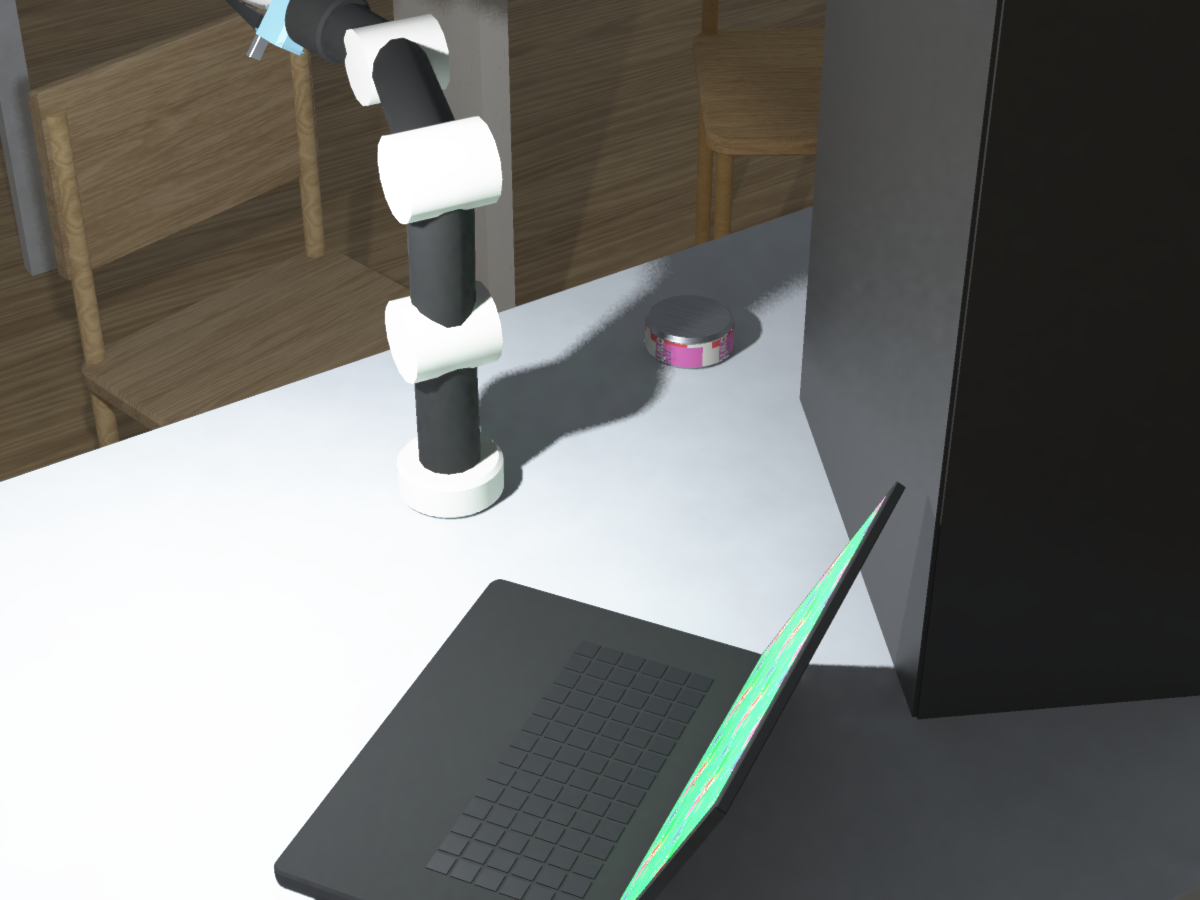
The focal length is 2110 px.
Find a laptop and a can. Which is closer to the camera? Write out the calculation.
Laptop: pixel (559, 752), depth ~ 156.0 cm
Can: pixel (689, 332), depth ~ 198.5 cm
Compare the depths: 156.0 < 198.5
Closer to the camera: laptop
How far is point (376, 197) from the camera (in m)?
4.092
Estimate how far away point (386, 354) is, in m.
2.018
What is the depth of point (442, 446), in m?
1.785
